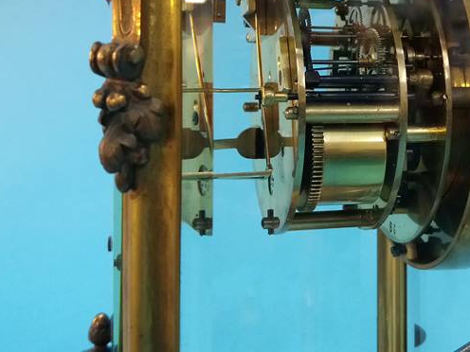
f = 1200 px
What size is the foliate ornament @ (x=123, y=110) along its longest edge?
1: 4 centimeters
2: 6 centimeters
1: 4 centimeters
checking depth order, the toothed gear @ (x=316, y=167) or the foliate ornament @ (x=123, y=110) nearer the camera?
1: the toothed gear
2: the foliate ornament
2: the foliate ornament
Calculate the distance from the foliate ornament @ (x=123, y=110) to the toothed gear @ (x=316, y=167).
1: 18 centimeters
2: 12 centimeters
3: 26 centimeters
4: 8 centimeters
4: 8 centimeters
